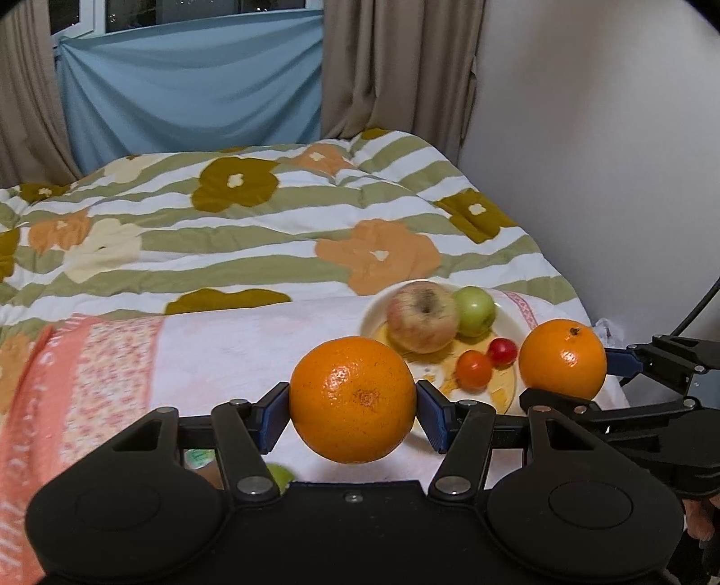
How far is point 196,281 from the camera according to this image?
2.155 ft

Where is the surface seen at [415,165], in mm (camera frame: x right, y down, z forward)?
(199, -482, 1021)

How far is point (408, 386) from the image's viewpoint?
0.137 meters

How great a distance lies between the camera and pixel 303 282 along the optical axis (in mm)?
664

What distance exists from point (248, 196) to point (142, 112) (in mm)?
834

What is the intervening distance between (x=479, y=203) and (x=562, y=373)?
0.865m

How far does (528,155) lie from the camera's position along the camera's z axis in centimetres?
98.0

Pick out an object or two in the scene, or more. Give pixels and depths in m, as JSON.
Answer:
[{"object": "blotchy red-yellow apple", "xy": [422, 315], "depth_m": 0.307}, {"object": "pale green small apple", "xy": [474, 311], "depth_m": 0.338}, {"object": "red cherry tomato", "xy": [502, 351], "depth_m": 0.329}]

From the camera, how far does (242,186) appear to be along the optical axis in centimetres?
83.7

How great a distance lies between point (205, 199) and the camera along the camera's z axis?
32.48 inches

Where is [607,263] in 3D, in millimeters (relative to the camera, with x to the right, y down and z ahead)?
(737, -142, 771)

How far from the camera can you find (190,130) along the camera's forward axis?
3.790ft

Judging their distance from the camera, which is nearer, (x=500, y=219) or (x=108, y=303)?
(x=108, y=303)

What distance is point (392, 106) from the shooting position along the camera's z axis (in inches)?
42.63

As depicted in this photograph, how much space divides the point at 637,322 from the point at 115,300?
51.71 inches

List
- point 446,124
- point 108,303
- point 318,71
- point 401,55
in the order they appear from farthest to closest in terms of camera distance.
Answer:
point 446,124, point 318,71, point 401,55, point 108,303

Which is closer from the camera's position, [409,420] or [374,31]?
[409,420]

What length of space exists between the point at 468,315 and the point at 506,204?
1041mm
